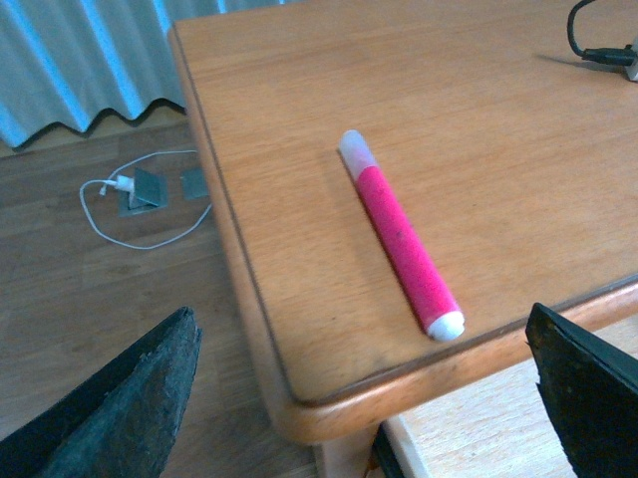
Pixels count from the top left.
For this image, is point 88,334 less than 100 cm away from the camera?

yes

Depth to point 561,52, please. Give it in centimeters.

33.6 cm

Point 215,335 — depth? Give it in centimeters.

75.1 cm

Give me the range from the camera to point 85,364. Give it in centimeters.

72.0 cm

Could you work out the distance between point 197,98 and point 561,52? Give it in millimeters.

307 mm

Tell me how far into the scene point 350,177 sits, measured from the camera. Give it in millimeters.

234 mm

